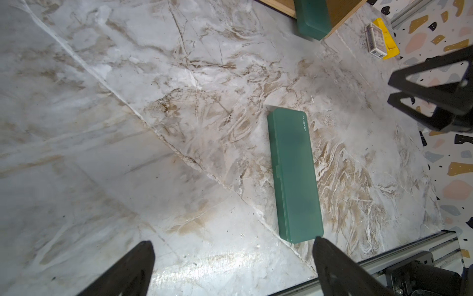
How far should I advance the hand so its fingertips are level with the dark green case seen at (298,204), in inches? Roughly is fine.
5 in
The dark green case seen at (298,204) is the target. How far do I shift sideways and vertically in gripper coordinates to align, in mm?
96 mm to the right, 86 mm down
